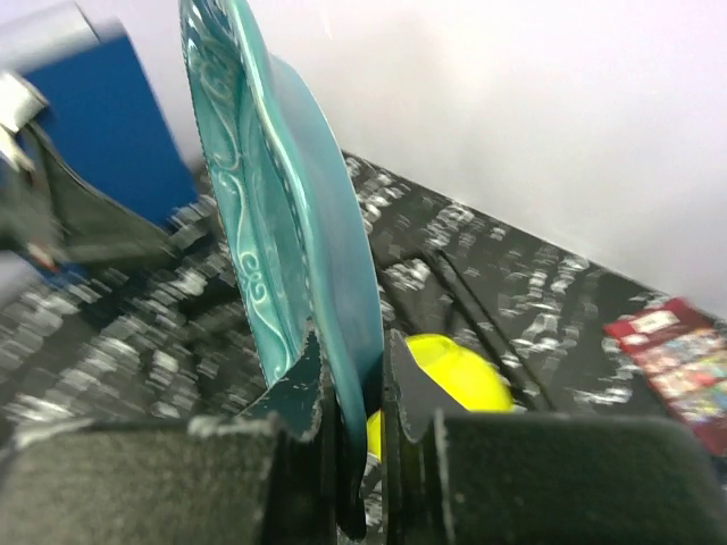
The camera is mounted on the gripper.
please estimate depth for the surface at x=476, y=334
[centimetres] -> Roughly 64.8 cm
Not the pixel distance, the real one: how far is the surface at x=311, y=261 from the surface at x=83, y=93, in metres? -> Roughly 0.667 m
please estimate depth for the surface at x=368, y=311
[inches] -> Roughly 4.7 in
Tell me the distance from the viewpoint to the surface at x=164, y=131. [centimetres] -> Roughly 70.8 cm
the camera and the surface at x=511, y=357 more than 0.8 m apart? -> Nope
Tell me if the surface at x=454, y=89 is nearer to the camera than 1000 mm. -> Yep
